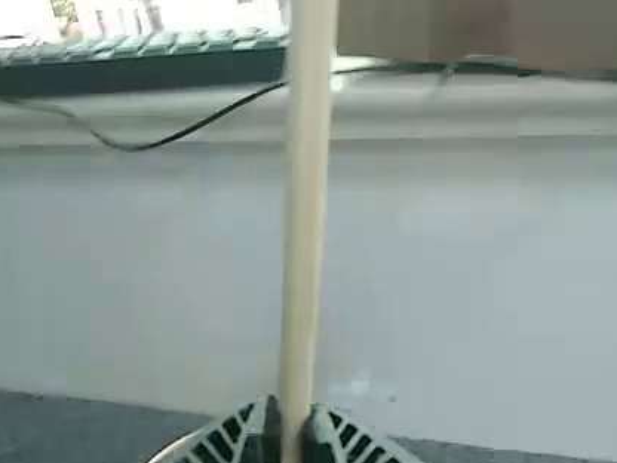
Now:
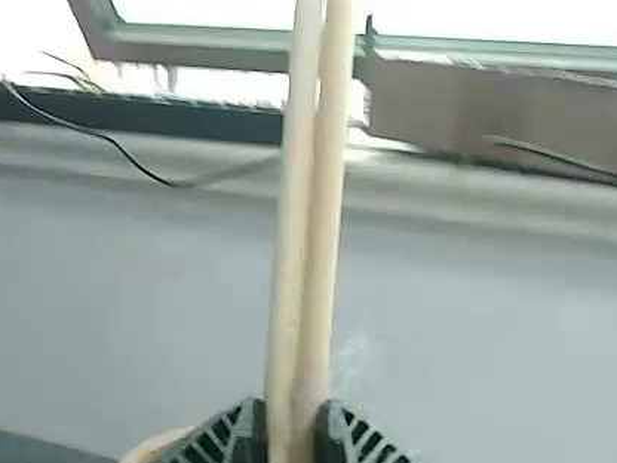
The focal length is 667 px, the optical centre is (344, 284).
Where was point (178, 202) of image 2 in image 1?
[152, 159]
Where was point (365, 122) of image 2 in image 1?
[330, 43]
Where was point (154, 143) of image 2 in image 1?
[111, 103]
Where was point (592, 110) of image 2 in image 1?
out of view
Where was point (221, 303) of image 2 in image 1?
[220, 255]
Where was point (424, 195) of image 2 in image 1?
[408, 116]
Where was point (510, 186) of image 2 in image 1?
[500, 95]
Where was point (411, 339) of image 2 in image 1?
[419, 264]
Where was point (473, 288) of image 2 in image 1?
[476, 204]
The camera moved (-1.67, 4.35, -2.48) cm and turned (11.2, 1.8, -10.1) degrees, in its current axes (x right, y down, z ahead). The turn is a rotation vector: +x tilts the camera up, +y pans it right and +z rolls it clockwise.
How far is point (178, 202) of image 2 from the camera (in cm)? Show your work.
Match in image 1: (152, 159)
Lens distortion: small
Without the rotation = (152, 159) rotated by (-11.2, -1.8, 10.1) degrees = (147, 257)
Shift in y = 257 - 202 = 55 px
Pixels from centre = 257 - 284 = -27 px
Depth = (focal length · move down - pixels from centre · move ahead) / shift = (667 · 4.35 - (-27) · (-2.48)) / 55 = (2901.45 - 66.96) / 55 = 2834.49 / 55 = 51.5 cm
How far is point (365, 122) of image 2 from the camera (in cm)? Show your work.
Match in image 1: (330, 43)
Lens distortion: small
Without the rotation = (330, 43) rotated by (-11.2, -1.8, 10.1) degrees = (340, 181)
Shift in y = 181 - 122 = 59 px
Pixels from centre = 181 - 284 = -103 px
Depth = (focal length · move down - pixels from centre · move ahead) / shift = (667 · 4.35 - (-103) · (-2.48)) / 59 = (2901.45 - 255.44) / 59 = 2646.01 / 59 = 44.8 cm
